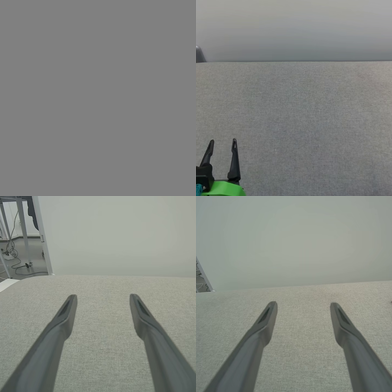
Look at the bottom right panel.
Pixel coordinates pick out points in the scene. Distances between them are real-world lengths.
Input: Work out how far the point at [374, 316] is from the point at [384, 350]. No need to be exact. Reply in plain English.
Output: It's about 9cm.
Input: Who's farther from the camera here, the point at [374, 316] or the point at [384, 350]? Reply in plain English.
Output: My answer is the point at [374, 316].
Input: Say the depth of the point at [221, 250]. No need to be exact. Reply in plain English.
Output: The point at [221, 250] sits about 71cm away.
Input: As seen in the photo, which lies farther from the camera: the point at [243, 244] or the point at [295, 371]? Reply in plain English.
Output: My answer is the point at [243, 244].
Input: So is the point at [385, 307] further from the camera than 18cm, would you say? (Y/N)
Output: Y
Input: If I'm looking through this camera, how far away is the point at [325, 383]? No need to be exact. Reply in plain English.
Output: Depth: 19cm.
